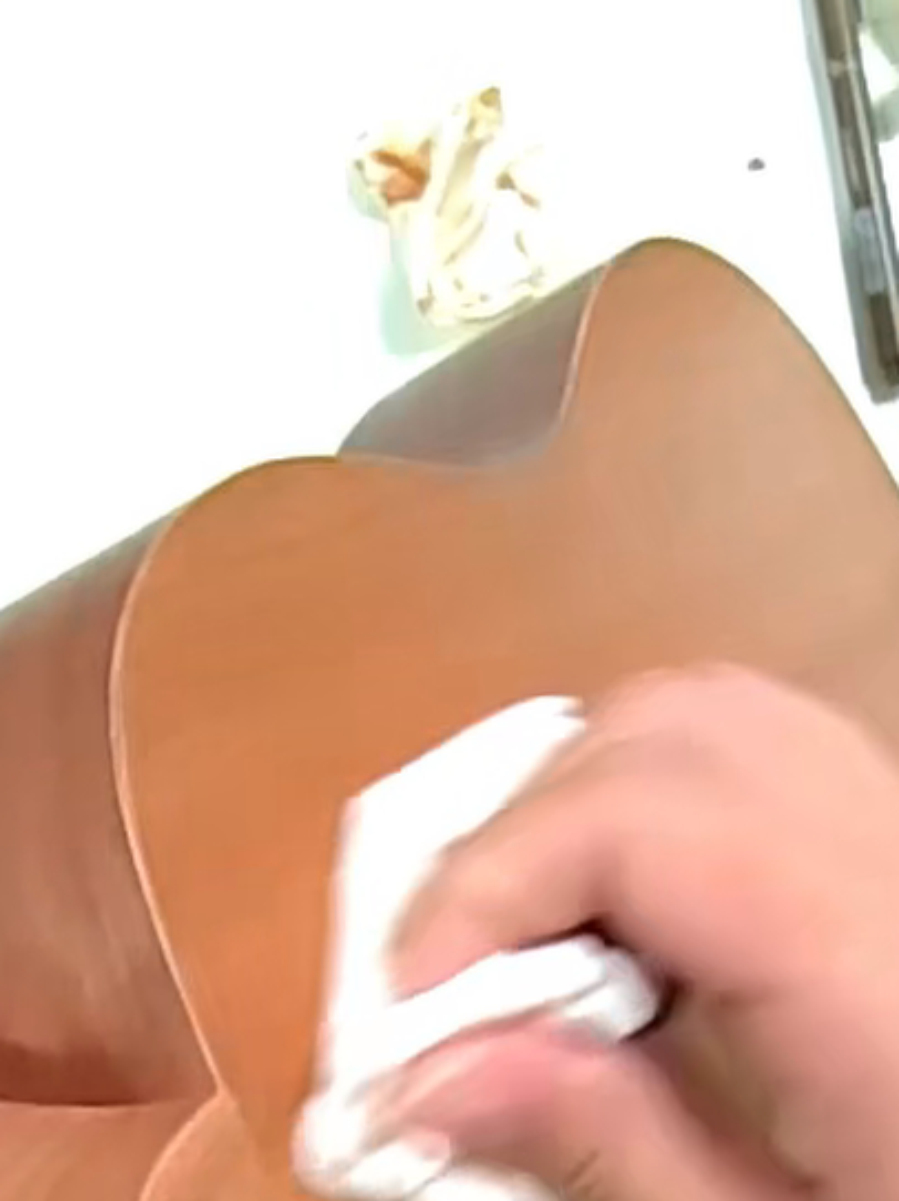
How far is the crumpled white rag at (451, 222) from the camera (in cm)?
45.5
